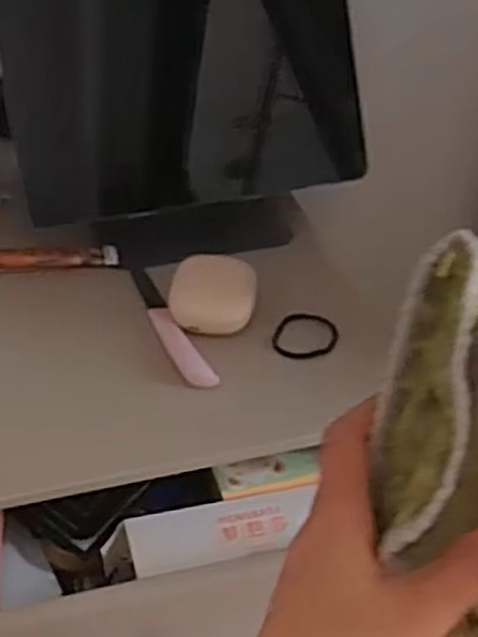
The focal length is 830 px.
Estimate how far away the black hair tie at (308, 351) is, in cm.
64.5
